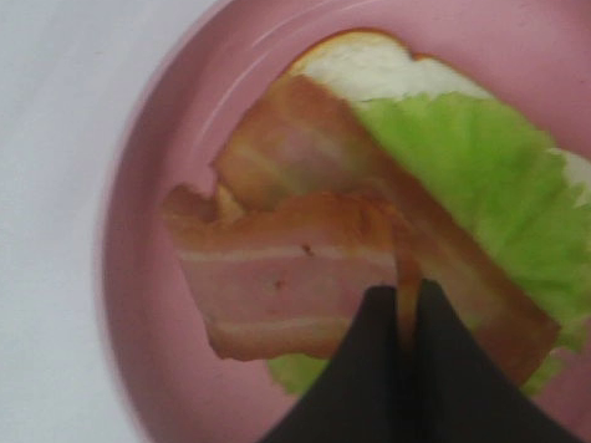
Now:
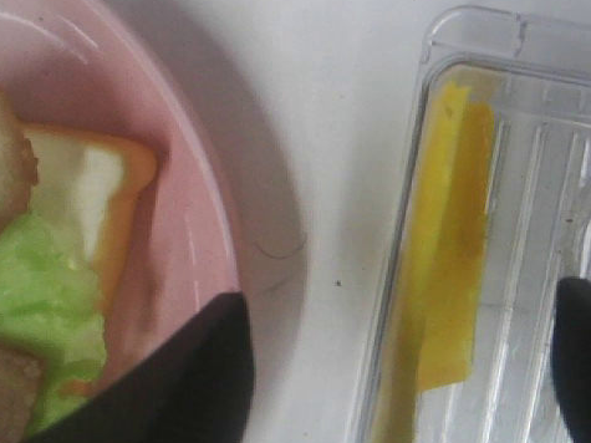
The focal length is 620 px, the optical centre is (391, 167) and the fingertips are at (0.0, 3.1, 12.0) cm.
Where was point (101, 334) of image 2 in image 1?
[587, 320]
